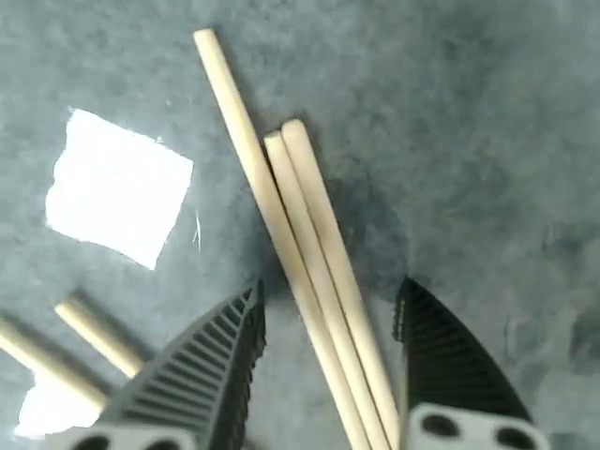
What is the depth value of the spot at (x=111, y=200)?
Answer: about 106 millimeters
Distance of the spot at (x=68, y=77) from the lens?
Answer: about 96 millimeters
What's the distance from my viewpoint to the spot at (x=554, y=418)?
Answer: about 140 millimeters
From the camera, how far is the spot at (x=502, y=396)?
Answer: about 80 millimeters
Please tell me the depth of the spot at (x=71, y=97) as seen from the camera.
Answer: about 98 millimeters
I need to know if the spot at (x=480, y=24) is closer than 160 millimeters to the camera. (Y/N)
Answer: Y
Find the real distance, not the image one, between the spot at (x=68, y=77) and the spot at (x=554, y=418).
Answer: about 174 millimeters
